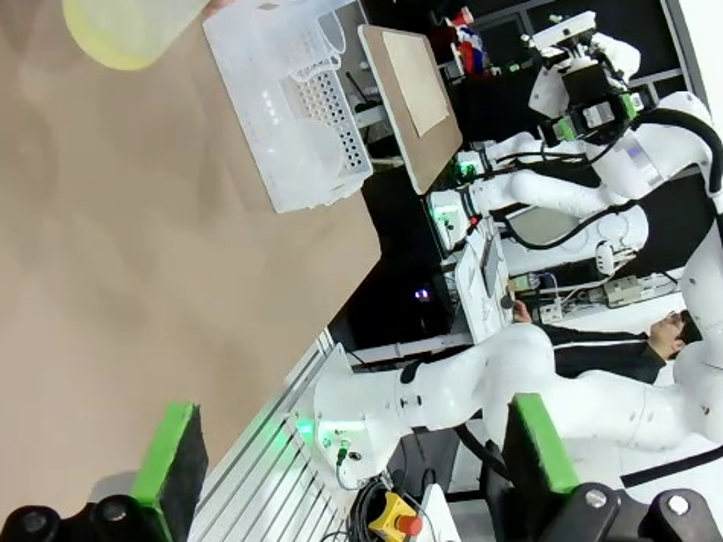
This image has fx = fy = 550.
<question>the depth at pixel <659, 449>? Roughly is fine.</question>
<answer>0.73 metres or so.</answer>
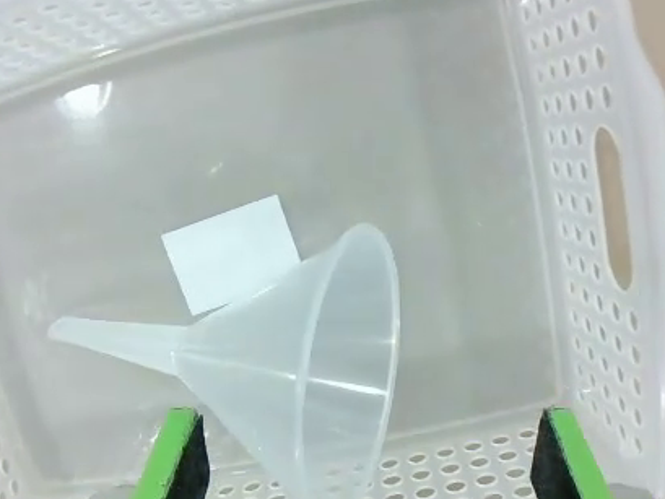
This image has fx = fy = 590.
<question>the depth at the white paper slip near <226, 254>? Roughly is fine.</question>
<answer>0.24 metres or so.</answer>
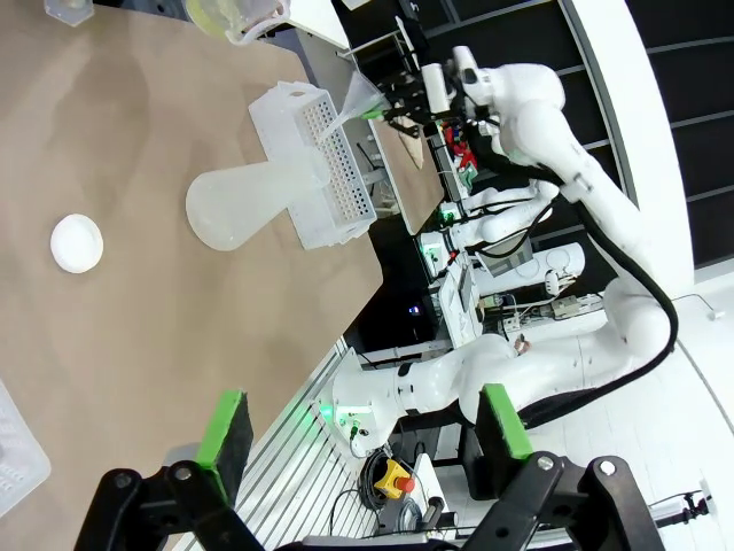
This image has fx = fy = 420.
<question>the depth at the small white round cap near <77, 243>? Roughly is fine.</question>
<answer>0.31 metres or so.</answer>
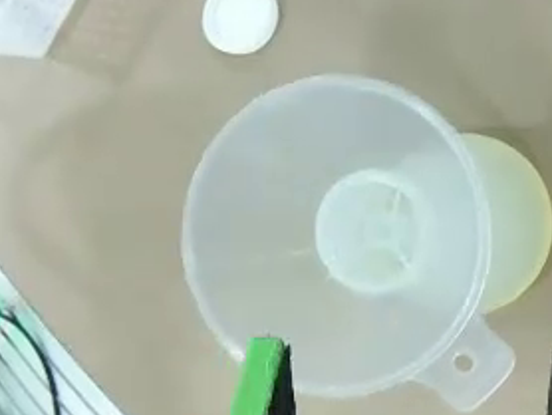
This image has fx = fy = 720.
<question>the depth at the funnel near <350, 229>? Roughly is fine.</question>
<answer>0.27 metres or so.</answer>
